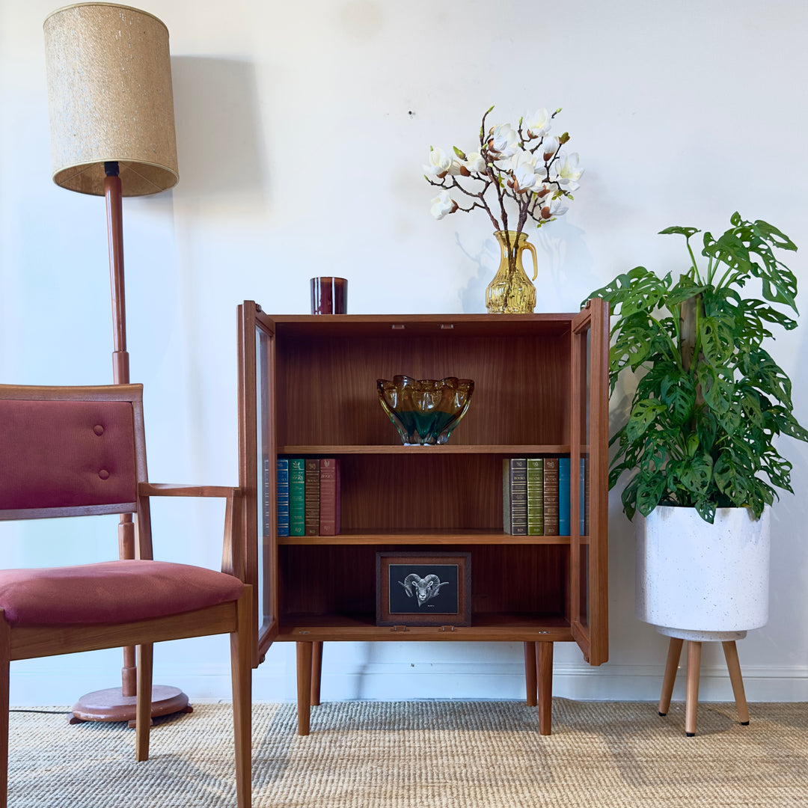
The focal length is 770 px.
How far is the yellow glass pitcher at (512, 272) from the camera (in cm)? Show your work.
Endpoints: (513, 230), (509, 313)
True size ≈ 22.7 cm
Apparent size = √((513 − 509)² + (313 − 230)²) = 83 px
Distance from the camera = focal length × true size / apparent size = 770 × 22.7 / 83 = 210.6 cm
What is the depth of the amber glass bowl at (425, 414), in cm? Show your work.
Endpoints: (376, 387), (474, 387)
True size ≈ 26.1 cm
Apparent size = 474 − 376 = 98 px
Distance from the camera = focal length × true size / apparent size = 770 × 26.1 / 98 = 205.1 cm
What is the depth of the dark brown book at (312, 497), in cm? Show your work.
Endpoints: (312, 458), (312, 536)
True size ≈ 20.5 cm
Apparent size = 536 − 458 = 78 px
Distance from the camera = focal length × true size / apparent size = 770 × 20.5 / 78 = 202.4 cm
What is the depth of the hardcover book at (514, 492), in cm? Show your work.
Endpoints: (515, 458), (514, 535)
True size ≈ 20.3 cm
Apparent size = √((515 − 514)² + (535 − 458)²) = 77 px
Distance from the camera = focal length × true size / apparent size = 770 × 20.3 / 77 = 203.0 cm
